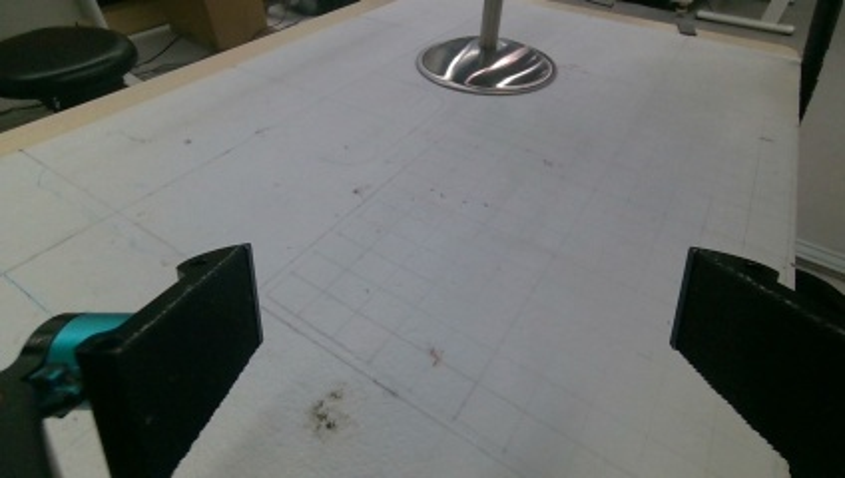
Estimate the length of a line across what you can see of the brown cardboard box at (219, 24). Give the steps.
True size ≈ 46.7 cm
Edge pixels: (172, 24), (266, 24)
Size in pixels = 266 - 172 = 94 px
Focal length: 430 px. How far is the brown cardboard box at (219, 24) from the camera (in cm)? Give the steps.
Depth = focal length · true size / size in pixels = 430 · 46.7 / 94 = 213.6 cm
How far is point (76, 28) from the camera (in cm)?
109.3
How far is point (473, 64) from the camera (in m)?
0.444
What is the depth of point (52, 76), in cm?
92.4
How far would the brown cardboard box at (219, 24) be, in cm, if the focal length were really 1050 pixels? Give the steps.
Depth = focal length · true size / size in pixels = 1050 · 46.7 / 94 = 521.6 cm
